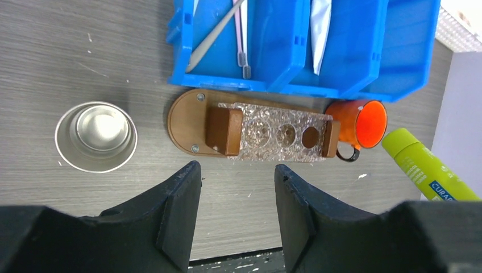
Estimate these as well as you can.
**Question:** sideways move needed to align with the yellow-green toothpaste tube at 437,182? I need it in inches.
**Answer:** Probably 6.8 inches right.

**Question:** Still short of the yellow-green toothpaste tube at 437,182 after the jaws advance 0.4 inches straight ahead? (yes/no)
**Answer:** Yes.

